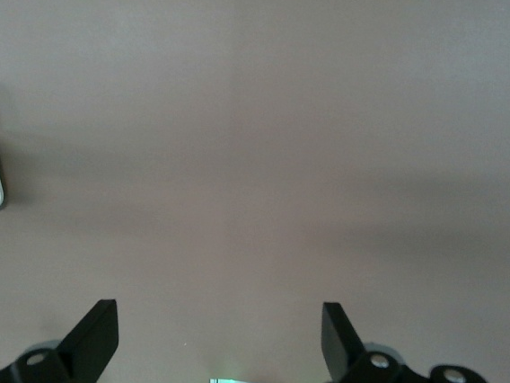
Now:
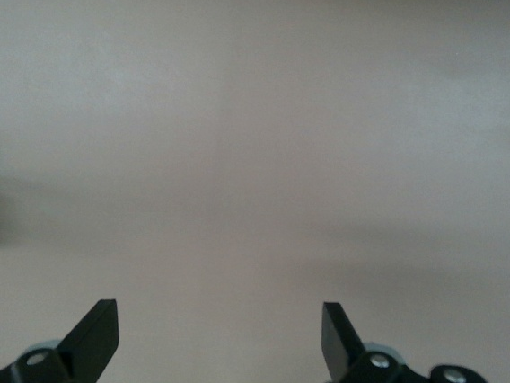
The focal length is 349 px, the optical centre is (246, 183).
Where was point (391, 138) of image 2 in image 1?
[431, 61]
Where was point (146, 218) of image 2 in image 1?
[165, 167]
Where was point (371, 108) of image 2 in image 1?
[407, 26]
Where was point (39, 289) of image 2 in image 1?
[70, 243]
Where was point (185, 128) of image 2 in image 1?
[197, 67]
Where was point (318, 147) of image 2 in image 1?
[345, 78]
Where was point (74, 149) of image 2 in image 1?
[86, 100]
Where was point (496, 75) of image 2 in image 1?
out of view
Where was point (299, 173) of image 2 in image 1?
[325, 110]
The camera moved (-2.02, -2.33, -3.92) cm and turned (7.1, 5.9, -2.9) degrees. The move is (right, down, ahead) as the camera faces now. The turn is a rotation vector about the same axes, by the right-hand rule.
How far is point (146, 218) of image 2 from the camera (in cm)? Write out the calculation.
Same point in image 1: (165, 167)
Lens distortion: small
Without the rotation = (165, 167) rotated by (-7.1, -5.9, 2.9) degrees = (126, 205)
Parallax in x = 126 - 146 = -20 px
Pixels from centre = 126 - 246 = -120 px
Depth = (focal length × move right - pixels from centre × move ahead) / parallax = (349 × (-2.02) - (-120) × (-3.92)) / (-20) = (-704.98 - 470.4) / (-20) = -1175.38 / (-20) = 58.8 cm
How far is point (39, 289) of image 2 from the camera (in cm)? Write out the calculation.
Same point in image 1: (70, 243)
Lens distortion: small
Without the rotation = (70, 243) rotated by (-7.1, -5.9, 2.9) degrees = (12, 283)
Parallax in x = 12 - 39 = -27 px
Pixels from centre = 12 - 246 = -234 px
Depth = (focal length × move right - pixels from centre × move ahead) / parallax = (349 × (-2.02) - (-234) × (-3.92)) / (-27) = (-704.98 - 917.28) / (-27) = -1622.26 / (-27) = 60.1 cm
